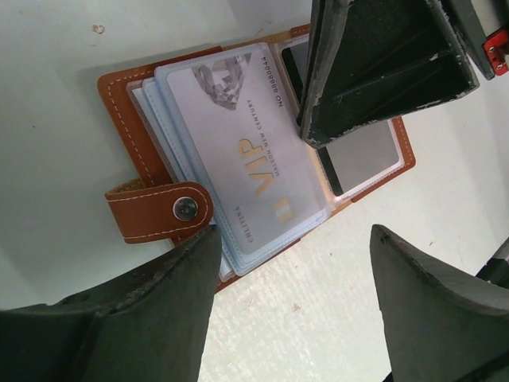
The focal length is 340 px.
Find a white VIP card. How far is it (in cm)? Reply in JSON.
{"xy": [243, 146], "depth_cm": 15.8}
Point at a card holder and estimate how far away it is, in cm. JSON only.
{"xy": [161, 146], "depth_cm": 14.1}
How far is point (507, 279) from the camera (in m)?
0.294
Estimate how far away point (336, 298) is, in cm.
20.6
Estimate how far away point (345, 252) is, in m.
0.208
